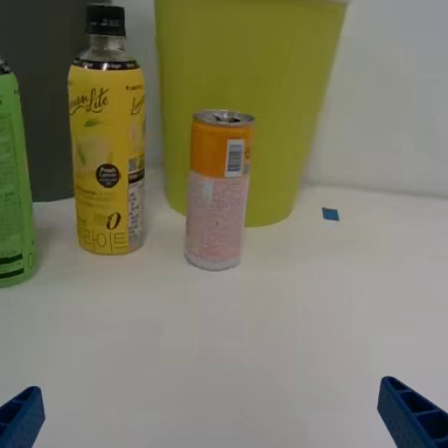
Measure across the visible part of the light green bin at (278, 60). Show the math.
Real size ≈ 16.5 cm
Edge pixels: (161, 95), (317, 115)
Apparent size = √((317 - 161)² + (115 - 95)²) = 157 px
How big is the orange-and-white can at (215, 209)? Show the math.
Real size ≈ 14.1 cm
Edge pixels: (210, 270), (224, 109)
Apparent size = √((224 - 210)² + (270 - 109)²) = 162 px
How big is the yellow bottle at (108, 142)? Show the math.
Real size ≈ 20.5 cm
Edge pixels: (103, 4), (113, 254)
Apparent size = √((113 - 103)² + (254 - 4)²) = 250 px
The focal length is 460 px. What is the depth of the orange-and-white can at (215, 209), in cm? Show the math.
Depth = focal length · real size / apparent size = 460 · 14.1 / 162 = 40.0 cm
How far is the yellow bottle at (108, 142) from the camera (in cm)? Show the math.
Depth = focal length · real size / apparent size = 460 · 20.5 / 250 = 37.7 cm
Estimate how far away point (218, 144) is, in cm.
36.0
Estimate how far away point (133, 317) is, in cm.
35.0
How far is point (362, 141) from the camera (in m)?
0.617
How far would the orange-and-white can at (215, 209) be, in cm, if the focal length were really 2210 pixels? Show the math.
Depth = focal length · real size / apparent size = 2210 · 14.1 / 162 = 192.4 cm
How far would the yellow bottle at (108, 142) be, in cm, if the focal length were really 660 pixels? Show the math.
Depth = focal length · real size / apparent size = 660 · 20.5 / 250 = 54.1 cm
